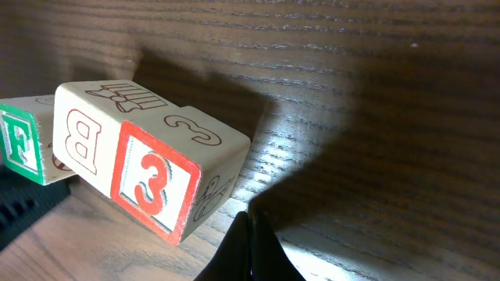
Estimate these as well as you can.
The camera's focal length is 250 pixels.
> What is the green-faced cube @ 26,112's position relative to the fingertips, in the tool frame? Give it in cm. Count right and up and forward as positive.
[-7.9, 4.2, 1.4]
> What is the pale block @ 98,104's position relative to the fingertips, in the tool frame? Give it in cm. Positive means right and up and forward.
[-4.6, 4.9, 0.3]
